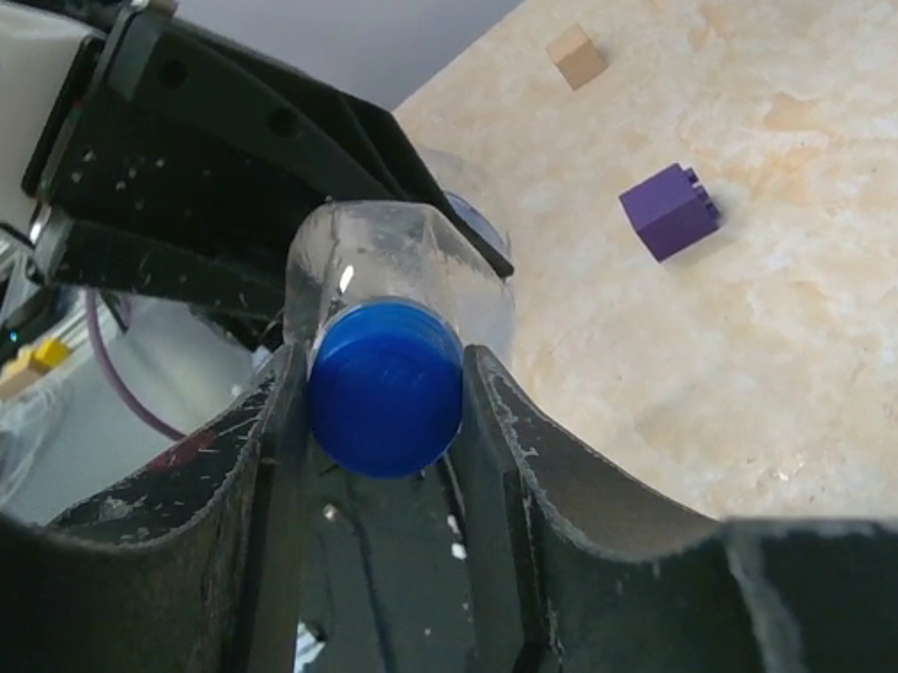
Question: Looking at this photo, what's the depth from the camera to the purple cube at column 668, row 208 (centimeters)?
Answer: ~41.5 cm

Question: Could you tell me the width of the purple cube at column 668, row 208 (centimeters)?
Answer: ~4.2 cm

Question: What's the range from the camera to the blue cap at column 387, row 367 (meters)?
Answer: ~0.129 m

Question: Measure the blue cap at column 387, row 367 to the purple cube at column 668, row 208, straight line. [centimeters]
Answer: ~32.3 cm

